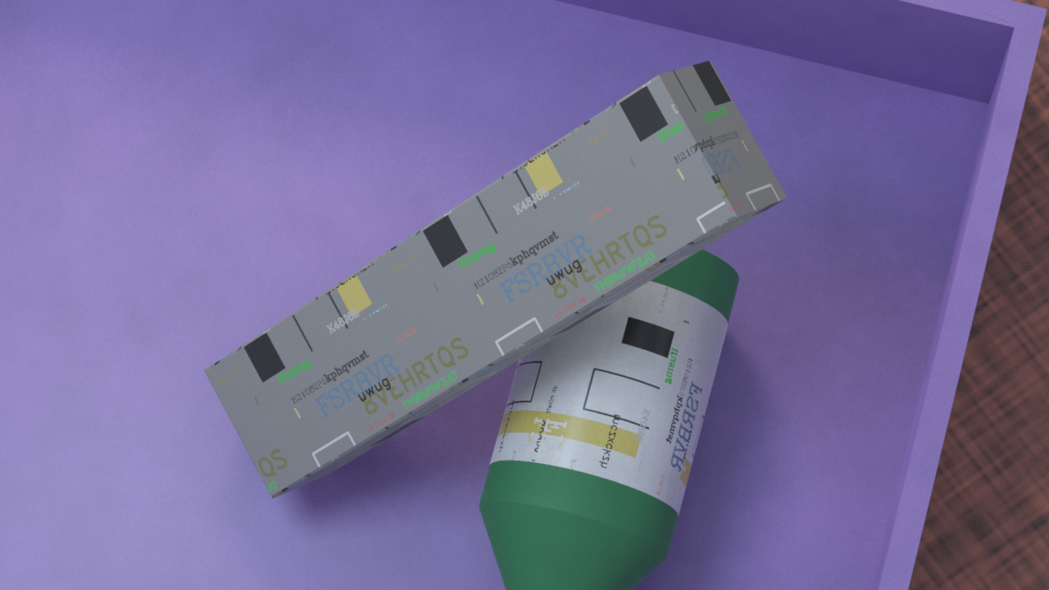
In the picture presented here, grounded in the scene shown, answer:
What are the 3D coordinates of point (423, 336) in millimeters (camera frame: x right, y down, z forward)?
(-30, 12, 895)

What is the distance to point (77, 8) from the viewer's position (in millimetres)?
1007

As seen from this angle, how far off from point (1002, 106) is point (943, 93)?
78 millimetres

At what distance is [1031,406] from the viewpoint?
37.89 inches

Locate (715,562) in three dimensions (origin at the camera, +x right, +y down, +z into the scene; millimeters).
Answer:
(60, 84, 950)

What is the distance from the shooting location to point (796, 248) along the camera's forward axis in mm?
976

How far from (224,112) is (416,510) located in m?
0.148

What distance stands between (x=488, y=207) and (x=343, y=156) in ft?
0.413

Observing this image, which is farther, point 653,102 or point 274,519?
point 274,519

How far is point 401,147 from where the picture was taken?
0.990 meters

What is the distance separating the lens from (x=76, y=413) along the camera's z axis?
38.23 inches

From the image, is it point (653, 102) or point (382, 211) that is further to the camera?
point (382, 211)

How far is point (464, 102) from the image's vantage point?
993mm

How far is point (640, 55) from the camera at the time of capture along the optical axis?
995 millimetres

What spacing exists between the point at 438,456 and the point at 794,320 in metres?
0.121

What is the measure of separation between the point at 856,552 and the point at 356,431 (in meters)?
0.163

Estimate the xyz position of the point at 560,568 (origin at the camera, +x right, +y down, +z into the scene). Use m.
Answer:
(0.011, 0.081, 0.902)

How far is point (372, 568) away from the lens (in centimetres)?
95.4

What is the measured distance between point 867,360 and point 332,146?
18.7 centimetres

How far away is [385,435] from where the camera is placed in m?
0.930
